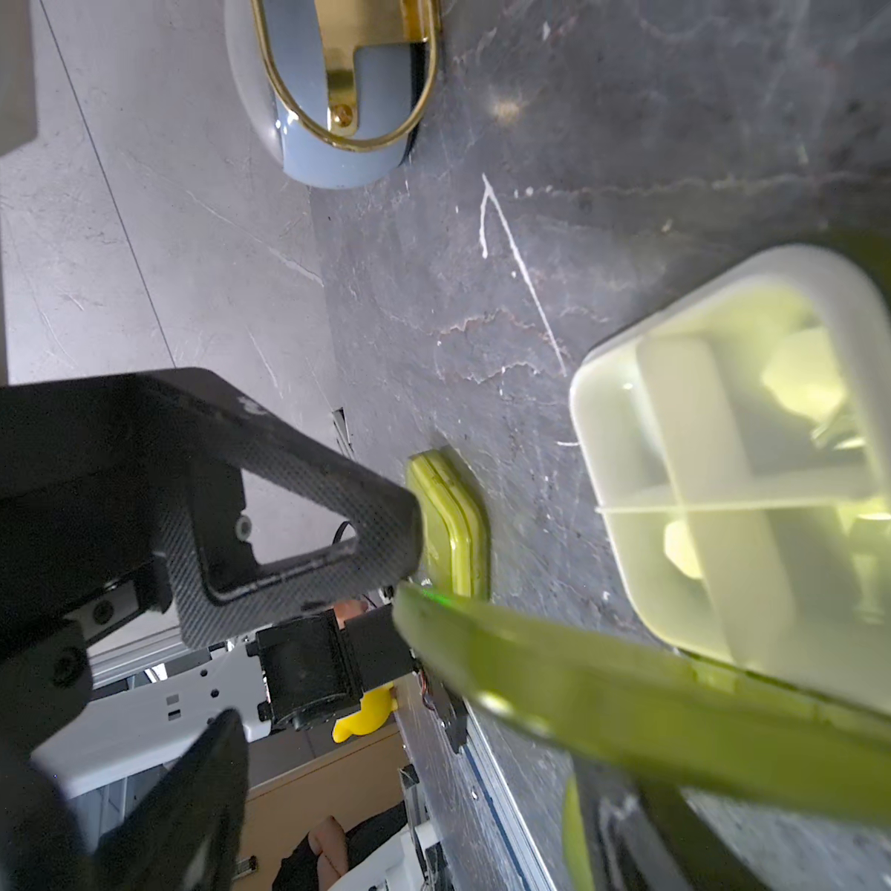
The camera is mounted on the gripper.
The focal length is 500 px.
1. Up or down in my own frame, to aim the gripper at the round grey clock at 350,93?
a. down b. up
b
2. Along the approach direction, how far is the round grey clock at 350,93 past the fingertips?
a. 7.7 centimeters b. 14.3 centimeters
b
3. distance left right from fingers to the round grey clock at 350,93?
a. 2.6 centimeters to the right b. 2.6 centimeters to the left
b
